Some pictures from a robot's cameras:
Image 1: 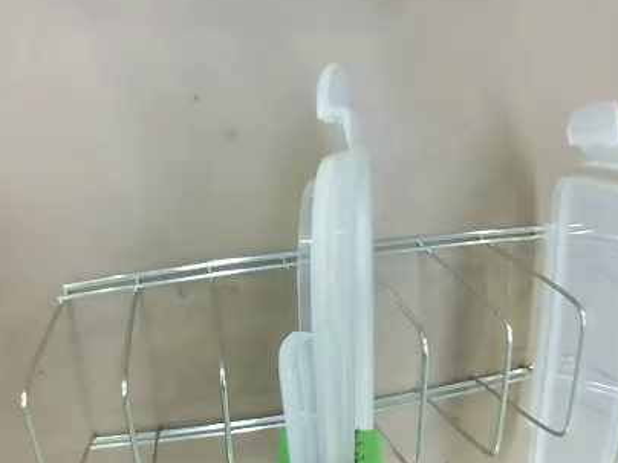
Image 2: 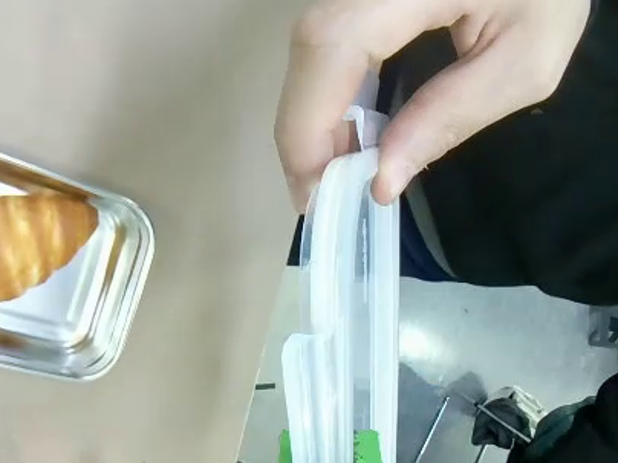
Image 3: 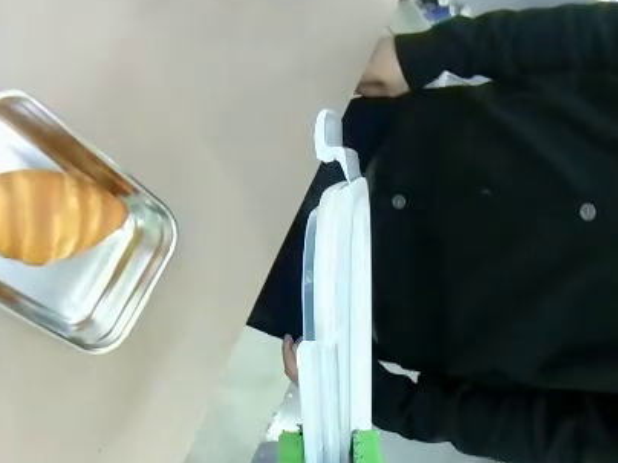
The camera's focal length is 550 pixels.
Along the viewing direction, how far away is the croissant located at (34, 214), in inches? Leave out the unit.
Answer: 13.7
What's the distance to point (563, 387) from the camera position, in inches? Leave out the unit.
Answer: 18.2
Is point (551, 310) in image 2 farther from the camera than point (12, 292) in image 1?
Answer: yes
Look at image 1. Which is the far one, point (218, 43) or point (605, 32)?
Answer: point (605, 32)
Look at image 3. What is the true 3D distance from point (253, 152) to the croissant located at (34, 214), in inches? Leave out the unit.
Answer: 9.5
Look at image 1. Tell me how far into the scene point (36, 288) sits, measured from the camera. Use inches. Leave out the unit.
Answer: 10.0
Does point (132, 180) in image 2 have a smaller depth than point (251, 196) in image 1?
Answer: no
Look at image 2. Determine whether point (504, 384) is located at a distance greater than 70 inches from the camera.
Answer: yes
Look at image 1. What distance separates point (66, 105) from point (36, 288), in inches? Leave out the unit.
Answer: 3.6
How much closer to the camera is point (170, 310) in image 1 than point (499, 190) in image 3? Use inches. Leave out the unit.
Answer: 9.7
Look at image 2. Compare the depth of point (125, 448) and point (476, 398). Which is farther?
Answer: point (476, 398)
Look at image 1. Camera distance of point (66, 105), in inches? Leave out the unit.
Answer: 9.6
